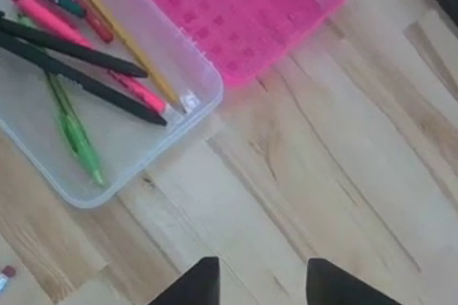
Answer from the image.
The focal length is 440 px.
> left or right: the green pen seen at (72, 128) position relative to gripper in the image?
left
> If we drive the gripper forward 20in, do the fingertips go past the point where they'd be even with the green pen seen at (72, 128)? Yes or no?
yes
